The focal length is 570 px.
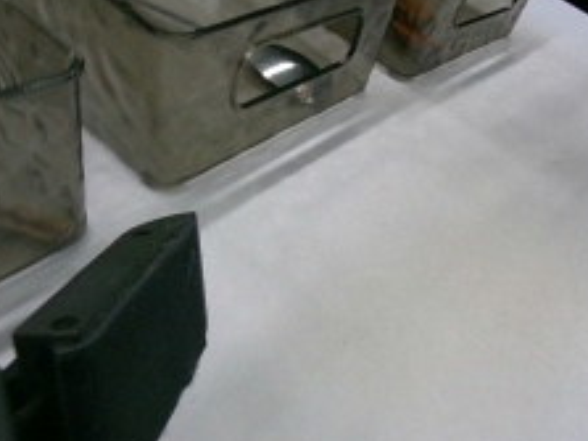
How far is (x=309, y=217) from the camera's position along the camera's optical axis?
26.0 centimetres

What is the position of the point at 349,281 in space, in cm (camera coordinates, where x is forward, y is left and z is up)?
(24.0, -2.4, -2.5)

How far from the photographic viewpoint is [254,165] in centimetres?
27.6

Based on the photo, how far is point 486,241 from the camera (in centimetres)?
27.2

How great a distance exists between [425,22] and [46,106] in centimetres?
22.6

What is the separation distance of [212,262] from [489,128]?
7.82 inches

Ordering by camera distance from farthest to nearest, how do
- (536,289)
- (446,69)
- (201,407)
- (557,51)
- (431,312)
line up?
(557,51), (446,69), (536,289), (431,312), (201,407)

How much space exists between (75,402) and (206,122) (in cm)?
18.2

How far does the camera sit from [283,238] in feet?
0.81

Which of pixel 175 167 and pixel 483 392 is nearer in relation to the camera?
pixel 483 392

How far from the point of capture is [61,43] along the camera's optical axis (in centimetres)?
18.1

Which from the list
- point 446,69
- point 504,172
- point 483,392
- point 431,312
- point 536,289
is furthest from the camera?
point 446,69

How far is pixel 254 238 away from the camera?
0.806ft

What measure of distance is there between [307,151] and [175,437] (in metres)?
0.15

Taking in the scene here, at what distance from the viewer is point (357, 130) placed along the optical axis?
310 mm

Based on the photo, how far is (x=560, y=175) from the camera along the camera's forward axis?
0.32 m

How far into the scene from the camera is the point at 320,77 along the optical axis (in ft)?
0.94

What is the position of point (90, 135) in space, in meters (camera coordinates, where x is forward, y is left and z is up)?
(0.267, 0.089, 0.038)

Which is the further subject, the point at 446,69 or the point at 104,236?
the point at 446,69

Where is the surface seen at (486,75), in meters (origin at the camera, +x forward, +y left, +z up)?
(0.382, -0.134, 0.101)

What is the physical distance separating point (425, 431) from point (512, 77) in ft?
0.92

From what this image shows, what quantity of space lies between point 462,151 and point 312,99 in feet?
0.30
